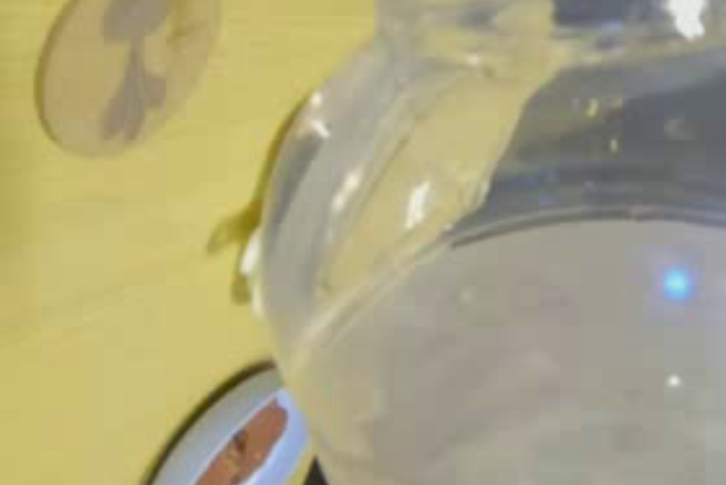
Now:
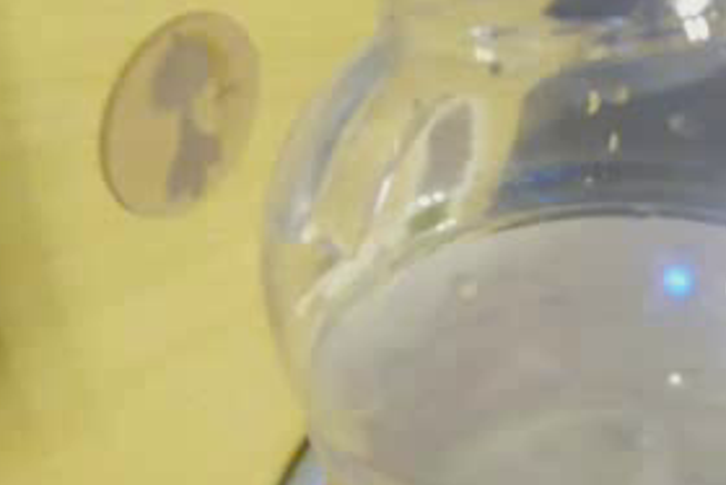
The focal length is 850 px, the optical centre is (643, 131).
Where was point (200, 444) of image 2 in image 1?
[83, 401]
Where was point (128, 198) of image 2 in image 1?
[58, 130]
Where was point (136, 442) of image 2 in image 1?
[18, 389]
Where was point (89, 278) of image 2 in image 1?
[0, 209]
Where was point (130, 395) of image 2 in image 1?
[20, 339]
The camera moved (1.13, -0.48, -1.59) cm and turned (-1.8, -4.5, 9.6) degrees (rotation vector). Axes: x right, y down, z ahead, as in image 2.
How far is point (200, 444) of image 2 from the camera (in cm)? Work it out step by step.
Same point in image 1: (83, 401)
Lens distortion: too large to triangulate
Depth by eye ≈ 37.4 cm
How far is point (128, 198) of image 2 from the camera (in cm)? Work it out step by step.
Same point in image 1: (58, 130)
Lens distortion: too large to triangulate
Depth by eye ≈ 27.1 cm
